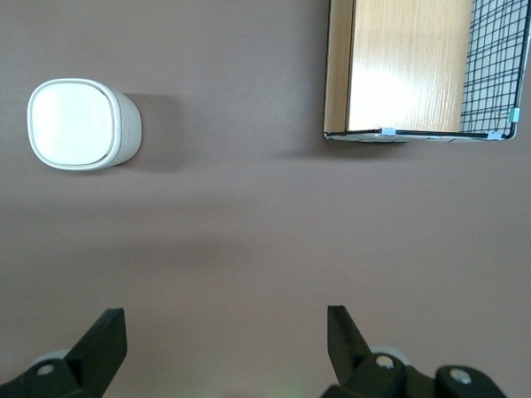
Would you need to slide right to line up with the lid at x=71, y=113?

no

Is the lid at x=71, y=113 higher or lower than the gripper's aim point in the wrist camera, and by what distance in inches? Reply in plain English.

In the gripper's frame, the lid at x=71, y=113 sits relative to its pointing line, up or down, at 4.4 inches up.

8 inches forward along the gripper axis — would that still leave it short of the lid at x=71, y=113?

yes

